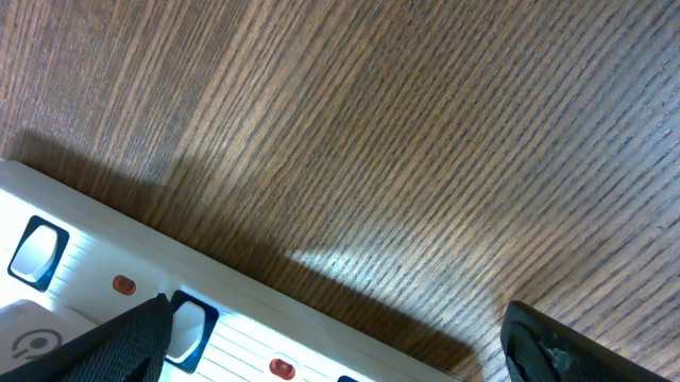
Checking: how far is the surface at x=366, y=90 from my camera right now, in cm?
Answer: It's about 9.4cm away.
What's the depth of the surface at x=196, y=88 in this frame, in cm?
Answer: Its depth is about 10.6cm.
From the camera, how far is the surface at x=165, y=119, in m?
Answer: 0.111m or so.
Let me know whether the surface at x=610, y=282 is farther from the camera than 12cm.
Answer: No
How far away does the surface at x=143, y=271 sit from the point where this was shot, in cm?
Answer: Roughly 10.4cm.
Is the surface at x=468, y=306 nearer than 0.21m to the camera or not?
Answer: Yes
